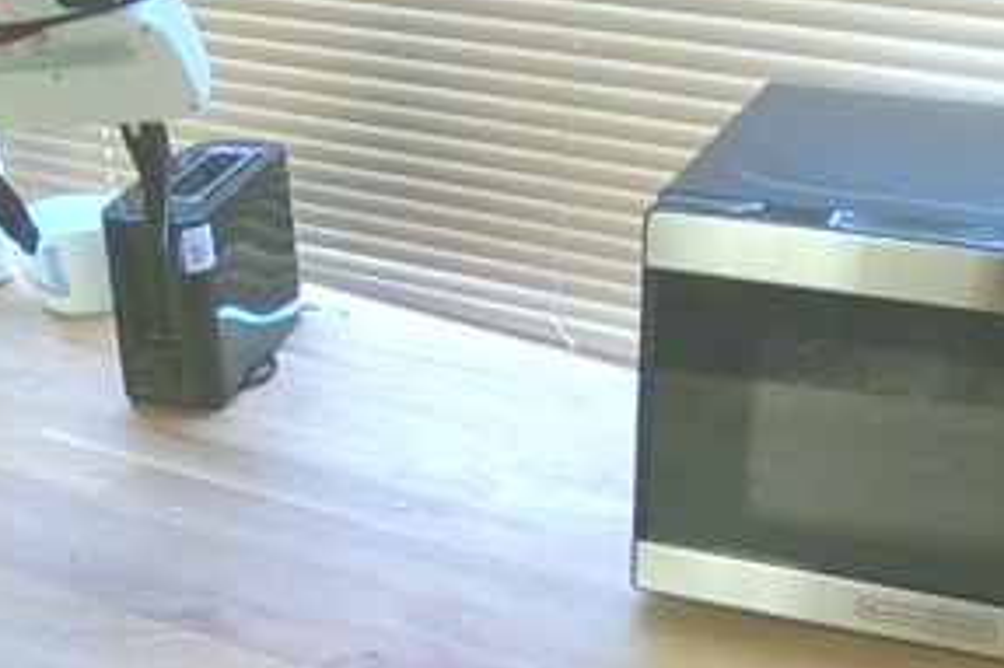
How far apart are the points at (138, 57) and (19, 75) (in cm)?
6.9
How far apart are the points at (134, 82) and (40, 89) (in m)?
0.05
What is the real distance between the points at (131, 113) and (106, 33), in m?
0.05
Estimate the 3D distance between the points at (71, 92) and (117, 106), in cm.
2.5
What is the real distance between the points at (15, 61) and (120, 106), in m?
0.06
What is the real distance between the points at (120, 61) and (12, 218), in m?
0.15
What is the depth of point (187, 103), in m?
0.78
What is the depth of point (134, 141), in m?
0.81
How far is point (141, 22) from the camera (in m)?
0.74
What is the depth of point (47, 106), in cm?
78.5
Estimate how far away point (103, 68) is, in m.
0.77
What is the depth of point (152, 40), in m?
0.75
